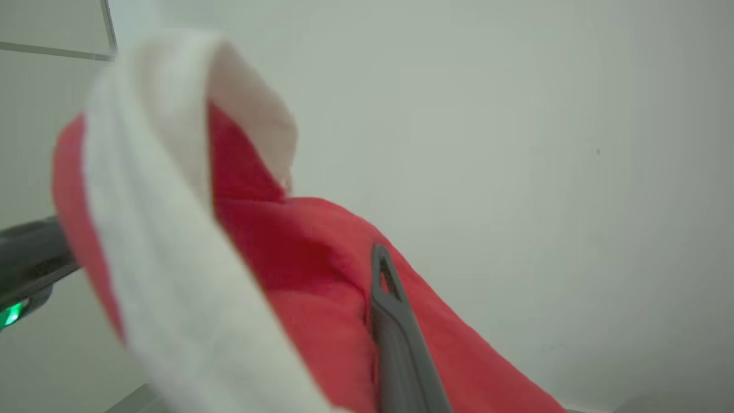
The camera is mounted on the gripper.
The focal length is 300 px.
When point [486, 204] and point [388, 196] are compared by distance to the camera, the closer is point [486, 204].
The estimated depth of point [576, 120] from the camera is 0.48m.
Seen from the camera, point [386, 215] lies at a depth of 0.69m.
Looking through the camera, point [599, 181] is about 0.49m away.
